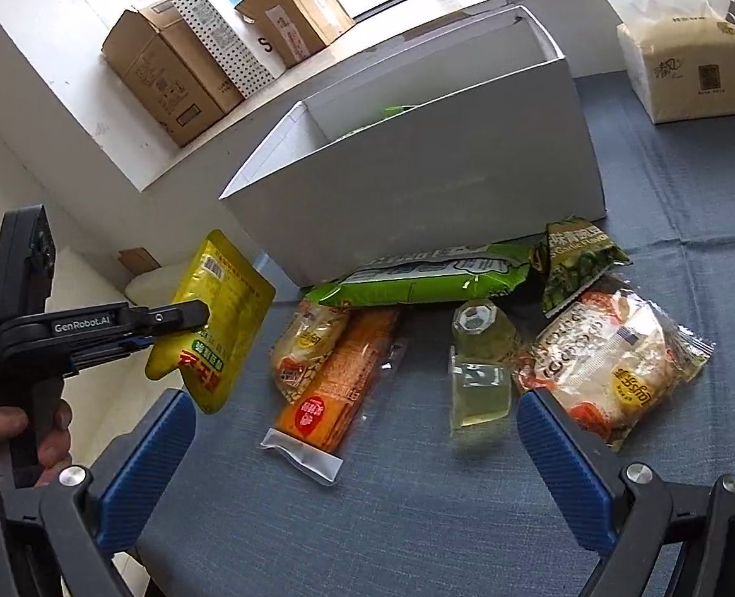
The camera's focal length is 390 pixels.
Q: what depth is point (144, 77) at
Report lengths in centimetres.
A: 74.5
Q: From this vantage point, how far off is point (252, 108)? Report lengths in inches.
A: 23.6
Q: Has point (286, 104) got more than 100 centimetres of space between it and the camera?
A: no
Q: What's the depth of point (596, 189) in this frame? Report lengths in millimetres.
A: 217
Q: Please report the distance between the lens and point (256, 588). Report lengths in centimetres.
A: 18.6
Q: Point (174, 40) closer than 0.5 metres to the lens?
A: no
